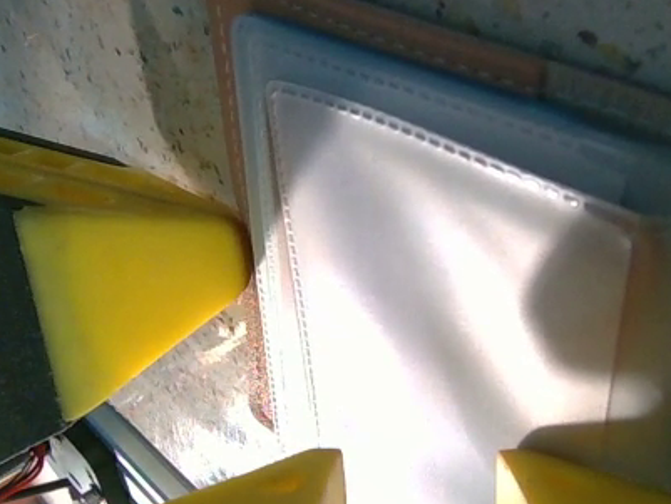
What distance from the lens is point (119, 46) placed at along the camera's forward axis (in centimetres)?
13.8

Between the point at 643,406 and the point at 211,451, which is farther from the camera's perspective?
the point at 211,451

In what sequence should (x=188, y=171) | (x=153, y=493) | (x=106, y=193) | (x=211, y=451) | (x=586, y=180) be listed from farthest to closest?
(x=153, y=493), (x=211, y=451), (x=188, y=171), (x=106, y=193), (x=586, y=180)

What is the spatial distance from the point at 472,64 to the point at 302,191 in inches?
1.45

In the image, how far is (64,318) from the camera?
0.345 ft

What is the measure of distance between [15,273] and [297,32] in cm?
5.4

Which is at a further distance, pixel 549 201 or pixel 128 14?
pixel 128 14

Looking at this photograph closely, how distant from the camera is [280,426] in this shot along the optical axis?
0.487 feet

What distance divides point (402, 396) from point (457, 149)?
4.7 cm

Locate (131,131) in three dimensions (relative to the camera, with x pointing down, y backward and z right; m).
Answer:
(-0.027, -0.152, -0.045)

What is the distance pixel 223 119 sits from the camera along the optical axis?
0.391 feet

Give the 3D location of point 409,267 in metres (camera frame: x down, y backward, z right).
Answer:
(0.002, -0.090, 0.010)

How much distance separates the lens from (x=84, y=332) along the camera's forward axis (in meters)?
0.107

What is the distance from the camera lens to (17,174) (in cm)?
11.5

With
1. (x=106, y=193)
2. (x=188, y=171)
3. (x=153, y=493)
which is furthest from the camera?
(x=153, y=493)

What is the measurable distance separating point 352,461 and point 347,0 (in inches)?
3.41

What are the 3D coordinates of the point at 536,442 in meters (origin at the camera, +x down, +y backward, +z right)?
(0.026, -0.087, 0.027)

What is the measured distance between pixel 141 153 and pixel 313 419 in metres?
0.072

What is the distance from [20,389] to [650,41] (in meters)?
0.100

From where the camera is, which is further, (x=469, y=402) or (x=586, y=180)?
(x=469, y=402)

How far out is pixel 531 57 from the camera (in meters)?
0.069

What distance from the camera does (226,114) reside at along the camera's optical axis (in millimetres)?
117

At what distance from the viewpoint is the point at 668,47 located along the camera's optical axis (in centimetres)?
5.8
